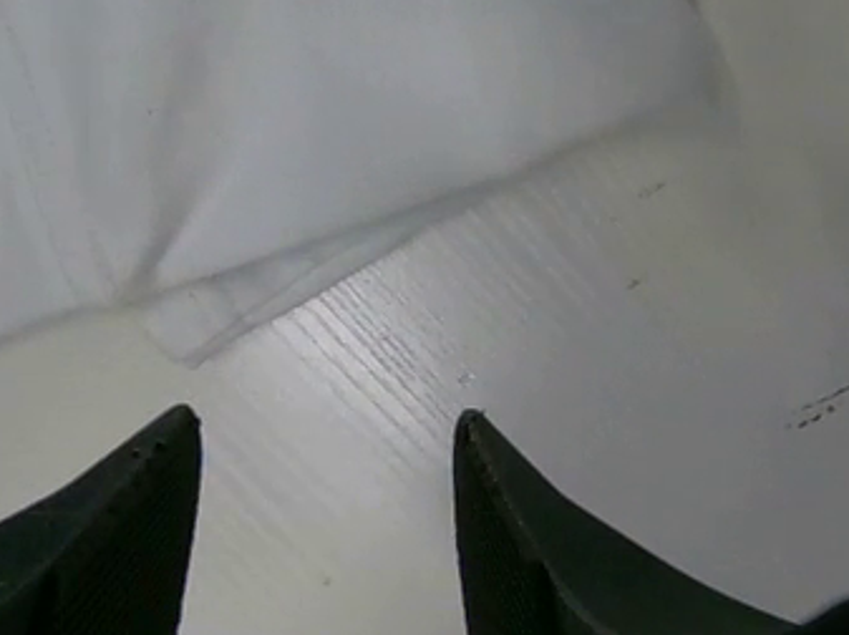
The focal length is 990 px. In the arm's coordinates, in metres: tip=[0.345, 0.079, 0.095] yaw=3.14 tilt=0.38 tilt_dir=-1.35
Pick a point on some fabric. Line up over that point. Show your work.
Fabric: pixel (74, 6)
Going straight down, the gripper lands at: (373, 206)
Offset right in the picture ≈ -0.063 m
Offset up in the picture ≈ 0.044 m
Picture right, in the arm's axes = (cos(yaw), sin(yaw)) = (cos(3.14), sin(3.14)) = (-1.000, 0.002)
Picture up, in the arm's axes = (-sin(yaw), cos(yaw)) = (-0.002, -1.000)
Move = offset right × picture right + offset up × picture up = -0.063 × (-1.000, 0.002) + 0.044 × (-0.002, -1.000) = (0.063, -0.044) m
Target = tip + move = (0.345, 0.079) + (0.063, -0.044) = (0.408, 0.035) m
Length of the move = √(0.063² + (-0.044)²) = 0.077 m
Lined up before moving (within 0.02 m)? 0.077 ≥ 0.02, so no
